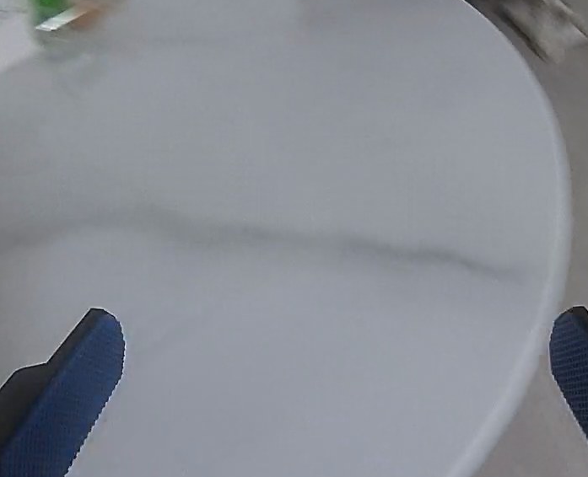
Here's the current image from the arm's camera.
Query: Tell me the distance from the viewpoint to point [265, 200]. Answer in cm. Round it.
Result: Approximately 53 centimetres
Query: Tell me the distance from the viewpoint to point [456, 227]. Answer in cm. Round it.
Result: Approximately 47 centimetres
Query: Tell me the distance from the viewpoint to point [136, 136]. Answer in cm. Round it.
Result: Approximately 64 centimetres
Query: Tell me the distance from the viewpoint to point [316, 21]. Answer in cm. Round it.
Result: Approximately 75 centimetres
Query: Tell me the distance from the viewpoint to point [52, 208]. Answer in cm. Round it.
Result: Approximately 58 centimetres
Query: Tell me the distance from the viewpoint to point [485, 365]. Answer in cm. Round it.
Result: Approximately 39 centimetres
